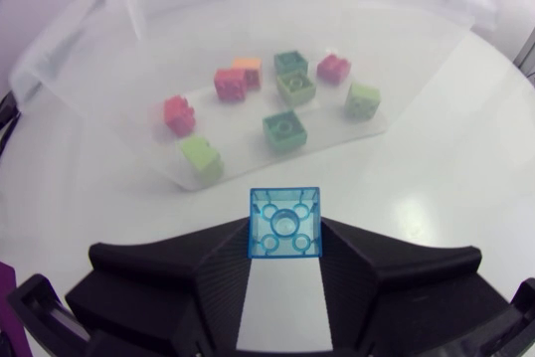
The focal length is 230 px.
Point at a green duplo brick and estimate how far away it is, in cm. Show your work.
Position in the image: (284, 130)
Edges: (267, 137), (302, 125)
Span in the image = sqrt((302 - 267)^2 + (137 - 125)^2) = 37 px
Real span: about 2.6 cm
Distance = focal length * real span / span in the image = 230 * 2.6 / 37 = 16.2 cm
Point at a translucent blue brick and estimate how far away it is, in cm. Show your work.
Position in the image: (284, 238)
Edges: (284, 187), (285, 256)
Span in the image = sqrt((285 - 284)^2 + (256 - 187)^2) = 69 px
Real span: about 3.2 cm
Distance = focal length * real span / span in the image = 230 * 3.2 / 69 = 10.7 cm
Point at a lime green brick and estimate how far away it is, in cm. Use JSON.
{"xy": [295, 86], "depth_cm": 11.0}
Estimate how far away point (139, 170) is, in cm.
20.5
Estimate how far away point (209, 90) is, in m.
0.09
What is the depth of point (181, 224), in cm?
18.1
